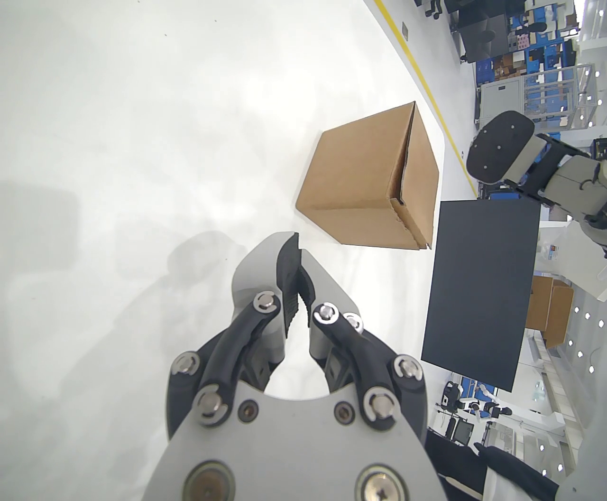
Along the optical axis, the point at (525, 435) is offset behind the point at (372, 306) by 3550 millimetres.
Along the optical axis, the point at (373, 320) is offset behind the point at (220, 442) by 269 millimetres.
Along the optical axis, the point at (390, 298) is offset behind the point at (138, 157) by 251 millimetres.
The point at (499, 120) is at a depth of 178 millimetres.
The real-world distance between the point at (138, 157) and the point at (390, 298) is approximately 359 millimetres.
